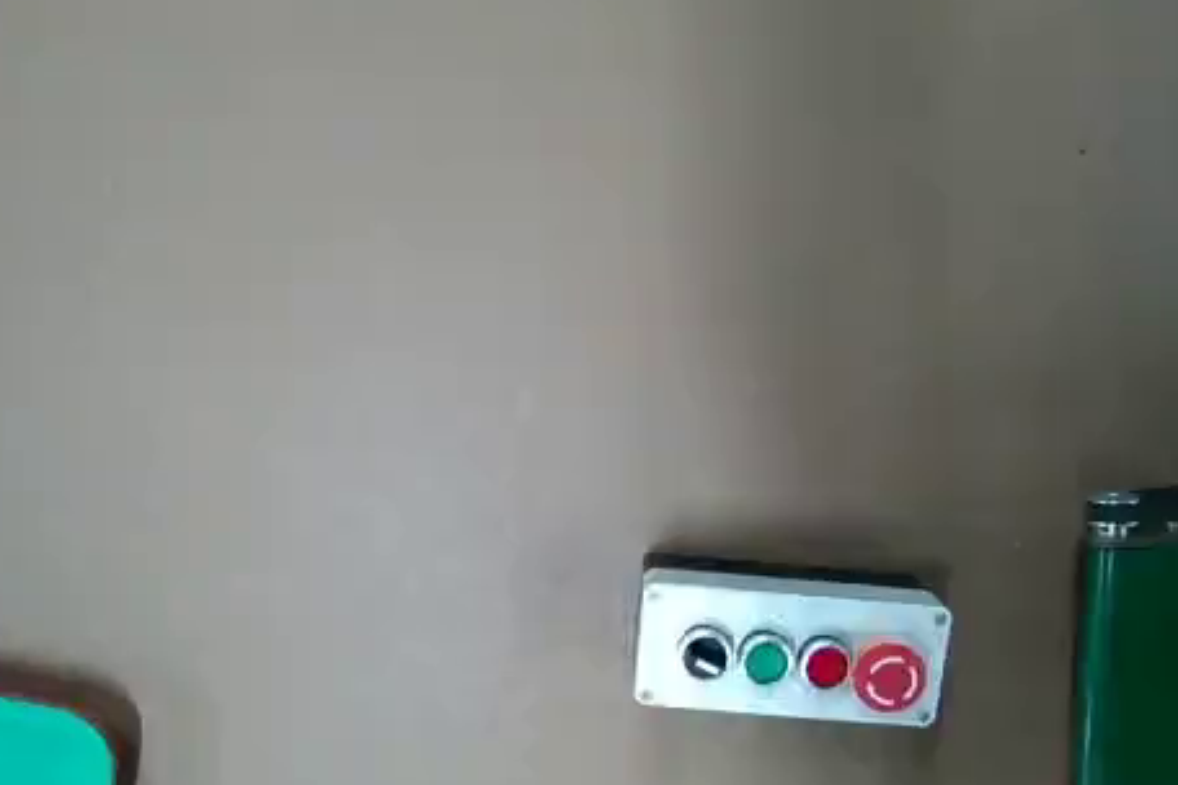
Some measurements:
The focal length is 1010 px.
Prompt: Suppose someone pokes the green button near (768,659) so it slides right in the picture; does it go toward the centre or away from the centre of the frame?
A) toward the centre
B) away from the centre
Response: B) away from the centre

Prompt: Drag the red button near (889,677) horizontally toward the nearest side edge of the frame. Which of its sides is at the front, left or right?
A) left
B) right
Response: B) right

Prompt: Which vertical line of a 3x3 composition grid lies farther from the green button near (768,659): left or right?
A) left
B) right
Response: A) left

